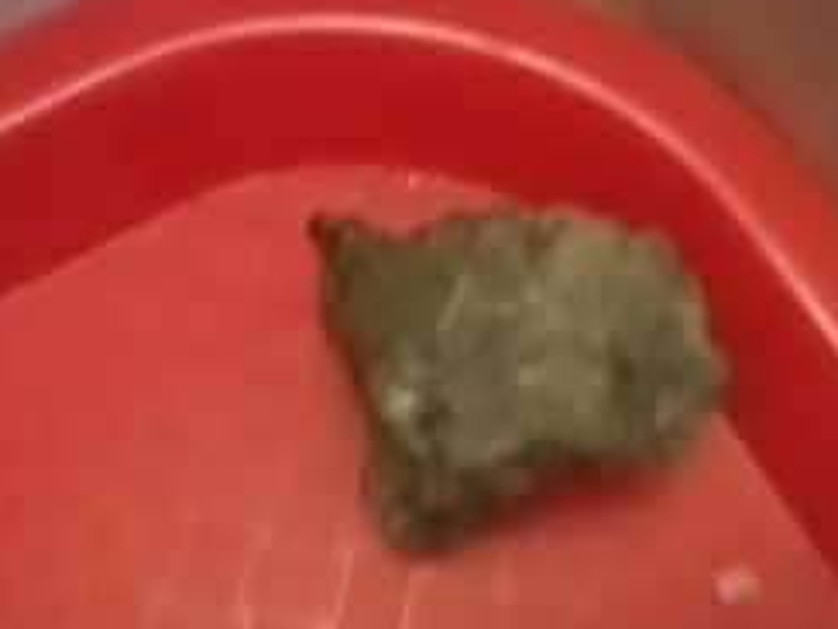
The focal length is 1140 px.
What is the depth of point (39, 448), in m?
0.113
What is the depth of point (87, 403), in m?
0.115
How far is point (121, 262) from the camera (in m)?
0.120
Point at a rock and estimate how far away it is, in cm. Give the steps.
Pixel: (516, 366)
Edge pixels: (491, 209), (560, 479)
Size in the image = √((560 − 491)² + (479 − 209)²) = 279 px
Actual size ≈ 2.5 cm
Distance from the camera = focal length × actual size / size in the image = 1140 × 2.5 / 279 = 10.2 cm
